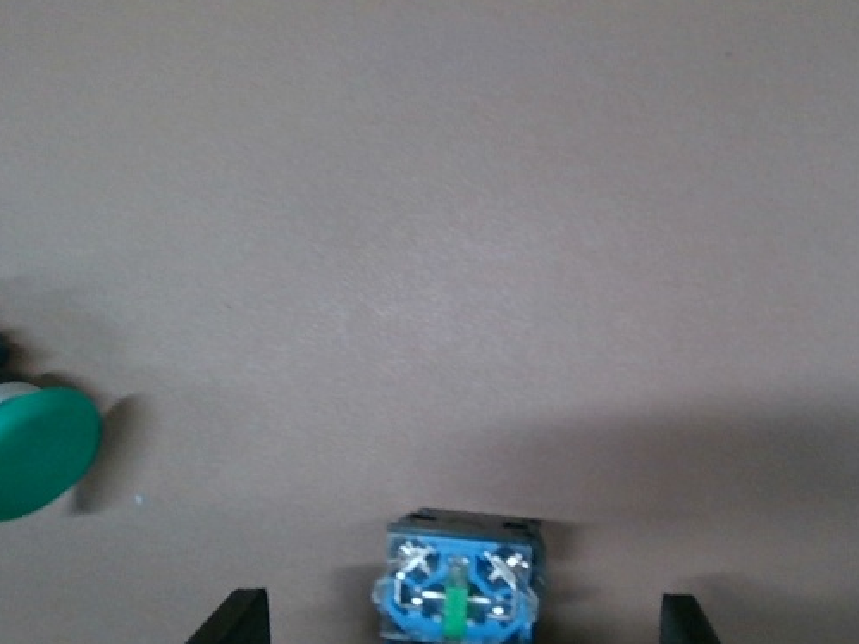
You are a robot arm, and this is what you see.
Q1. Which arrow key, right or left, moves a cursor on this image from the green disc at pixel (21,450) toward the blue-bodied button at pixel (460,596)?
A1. right

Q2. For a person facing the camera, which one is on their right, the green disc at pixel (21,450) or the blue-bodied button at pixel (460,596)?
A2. the green disc

